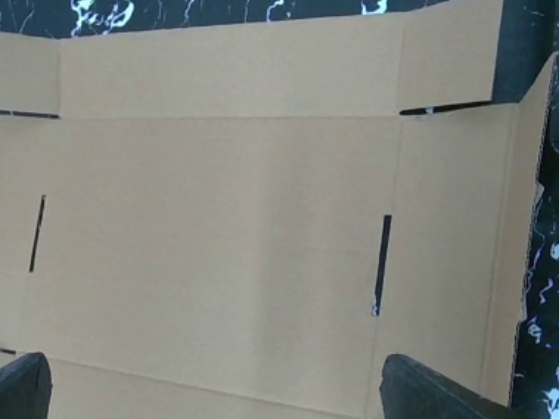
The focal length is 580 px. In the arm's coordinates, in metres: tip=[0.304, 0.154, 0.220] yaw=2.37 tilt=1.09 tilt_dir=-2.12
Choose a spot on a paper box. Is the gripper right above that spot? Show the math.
Paper box: at (232, 226)
Going straight down, the gripper lands at: (357, 380)
Error right in the image ≈ -0.075 m
Error up in the image ≈ 0.100 m
Image right, in the arm's axes = (cos(yaw), sin(yaw)) = (cos(2.37), sin(2.37)) = (-0.717, 0.697)
Image up, in the arm's axes = (-sin(yaw), cos(yaw)) = (-0.697, -0.717)
Move = error right * image right + error up * image up = -0.075 * (-0.717, 0.697) + 0.100 * (-0.697, -0.717) = (-0.016, -0.124) m
New position = tip + move = (0.304, 0.154) + (-0.016, -0.124) = (0.288, 0.030) m
Distance to move = sqrt((-0.016)^2 + (-0.124)^2) = 0.125 m
Lined up (within 0.02 m)? 0.125 >= 0.02, so no
